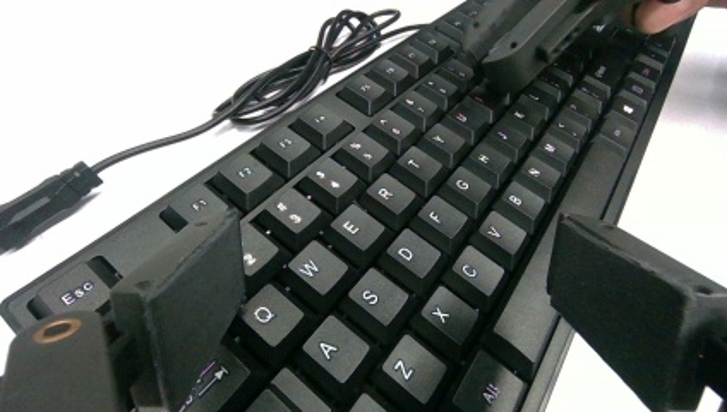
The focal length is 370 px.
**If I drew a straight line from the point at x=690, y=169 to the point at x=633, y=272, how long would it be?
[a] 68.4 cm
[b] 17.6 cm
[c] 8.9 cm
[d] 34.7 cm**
b

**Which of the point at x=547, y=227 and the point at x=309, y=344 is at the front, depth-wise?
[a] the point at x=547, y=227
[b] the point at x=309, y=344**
b

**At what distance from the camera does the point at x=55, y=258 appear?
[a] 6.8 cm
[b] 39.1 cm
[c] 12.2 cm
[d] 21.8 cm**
c

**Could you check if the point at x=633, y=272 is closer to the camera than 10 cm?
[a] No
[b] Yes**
b

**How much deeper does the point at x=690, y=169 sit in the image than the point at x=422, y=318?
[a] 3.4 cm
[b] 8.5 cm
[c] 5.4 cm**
b

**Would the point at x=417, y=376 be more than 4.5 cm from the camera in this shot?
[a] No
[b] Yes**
b

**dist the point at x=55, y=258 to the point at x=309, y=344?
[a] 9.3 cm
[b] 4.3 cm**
a

